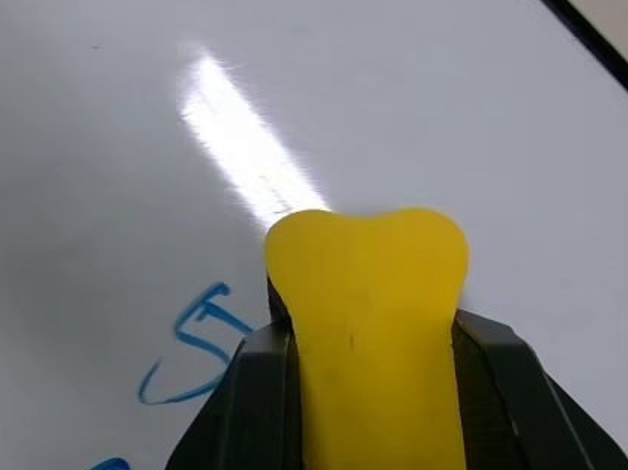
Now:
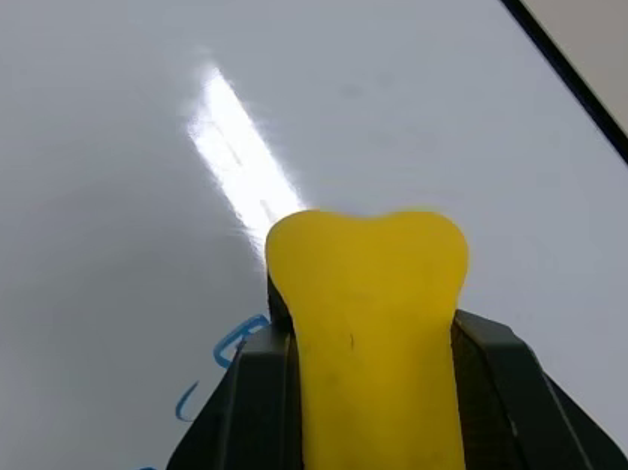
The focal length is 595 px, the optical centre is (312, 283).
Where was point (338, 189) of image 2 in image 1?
[296, 140]
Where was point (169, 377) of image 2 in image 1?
[129, 360]
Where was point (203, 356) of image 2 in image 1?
[164, 335]
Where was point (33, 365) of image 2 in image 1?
out of view
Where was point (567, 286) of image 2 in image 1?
[559, 219]
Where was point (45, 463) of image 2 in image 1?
[8, 462]
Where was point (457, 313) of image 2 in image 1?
on the gripper
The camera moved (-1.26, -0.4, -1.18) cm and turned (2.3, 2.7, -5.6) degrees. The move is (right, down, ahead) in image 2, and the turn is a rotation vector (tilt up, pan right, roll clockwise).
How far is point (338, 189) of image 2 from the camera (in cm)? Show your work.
In image 1: (296, 140)
Lens distortion: small
Corrected for the turn = (296, 140) rotated by (-2.3, -2.7, 5.6) degrees = (281, 163)
Disparity in x = 281 − 338 = -57 px
Pixels from centre = 281 − 312 = -31 px
Depth = (focal length × move right − pixels from centre × move ahead) ÷ disparity = (595 × (-1.26) − (-31) × (-1.18)) ÷ (-57) = (-749.7 − 36.58) ÷ (-57) = -786.28 ÷ (-57) = 13.8 cm
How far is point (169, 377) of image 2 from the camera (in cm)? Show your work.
In image 1: (129, 360)
Lens distortion: small
Corrected for the turn = (129, 360) rotated by (-2.3, -2.7, 5.6) degrees = (89, 366)
Disparity in x = 89 − 169 = -80 px
Pixels from centre = 89 − 312 = -223 px
Depth = (focal length × move right − pixels from centre × move ahead) ÷ disparity = (595 × (-1.26) − (-223) × (-1.18)) ÷ (-80) = (-749.7 − 263.14) ÷ (-80) = -1012.84 ÷ (-80) = 12.7 cm
